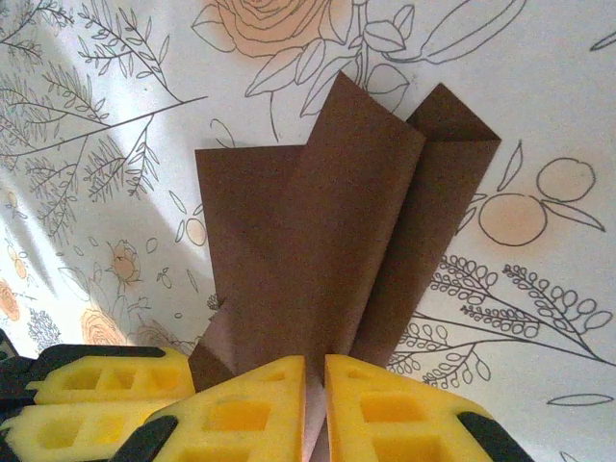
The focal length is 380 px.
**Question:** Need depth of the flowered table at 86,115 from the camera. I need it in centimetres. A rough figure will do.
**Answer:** approximately 14 cm

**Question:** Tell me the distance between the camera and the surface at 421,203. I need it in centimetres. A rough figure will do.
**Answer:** approximately 8 cm

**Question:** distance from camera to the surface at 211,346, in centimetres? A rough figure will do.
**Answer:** approximately 13 cm

